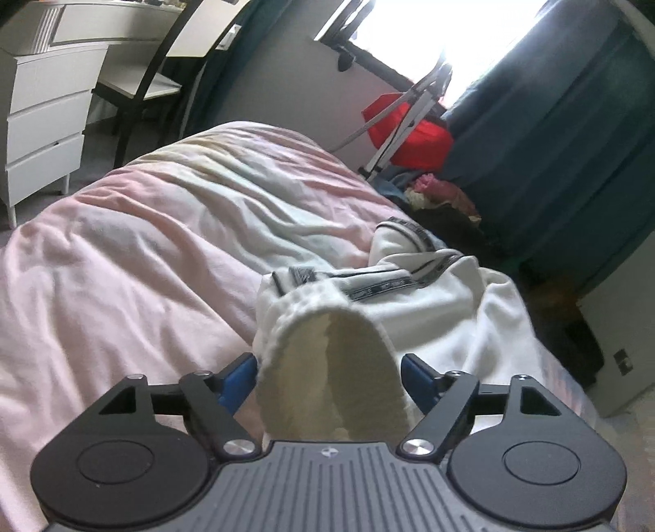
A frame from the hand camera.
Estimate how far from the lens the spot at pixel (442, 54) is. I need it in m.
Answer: 0.805 m
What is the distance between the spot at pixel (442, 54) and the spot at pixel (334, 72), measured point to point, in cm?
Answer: 70.9 cm
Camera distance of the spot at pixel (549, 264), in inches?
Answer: 61.9 in
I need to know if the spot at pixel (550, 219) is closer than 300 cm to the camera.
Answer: Yes
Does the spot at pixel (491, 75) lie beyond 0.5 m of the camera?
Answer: Yes
